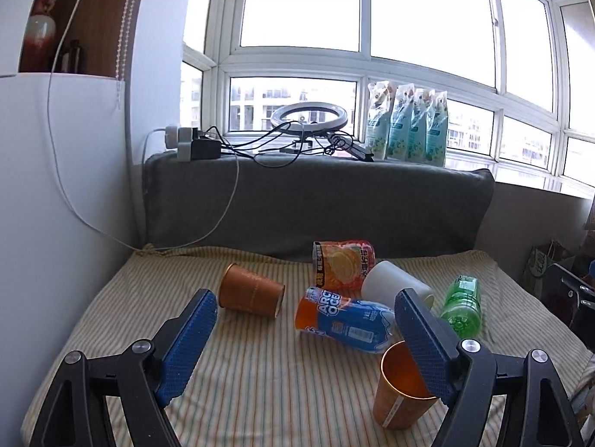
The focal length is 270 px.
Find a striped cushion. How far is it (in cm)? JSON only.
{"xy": [273, 392], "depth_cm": 24.8}
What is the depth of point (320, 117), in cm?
89.8
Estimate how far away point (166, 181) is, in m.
0.52
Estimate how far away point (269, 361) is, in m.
0.29
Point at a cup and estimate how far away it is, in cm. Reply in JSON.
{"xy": [245, 291], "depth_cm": 35.0}
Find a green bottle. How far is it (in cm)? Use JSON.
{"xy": [461, 312], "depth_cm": 29.3}
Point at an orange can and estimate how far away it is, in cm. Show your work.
Position in the image: (343, 263)
Edge pixels: (316, 268), (371, 268)
Span in the image = 371 − 316 = 55 px
True span ≈ 8.8 cm
Distance = focal length × true span ÷ span in the image = 270 × 8.8 ÷ 55 = 43.2 cm
